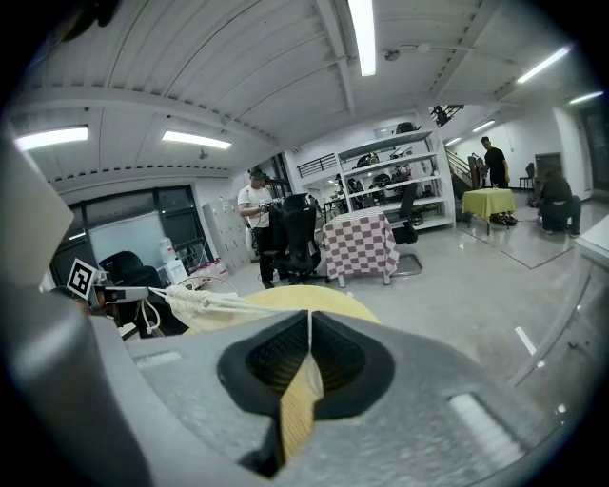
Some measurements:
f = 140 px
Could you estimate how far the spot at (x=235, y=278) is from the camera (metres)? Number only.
2.9
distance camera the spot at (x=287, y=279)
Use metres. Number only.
2.2
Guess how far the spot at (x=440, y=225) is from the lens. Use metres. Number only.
2.4
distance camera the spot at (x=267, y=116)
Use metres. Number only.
2.2
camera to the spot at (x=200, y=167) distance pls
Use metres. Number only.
3.0
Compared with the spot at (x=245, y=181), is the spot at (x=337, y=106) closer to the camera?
Yes
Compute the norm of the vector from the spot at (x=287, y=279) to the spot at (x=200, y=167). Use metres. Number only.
3.6
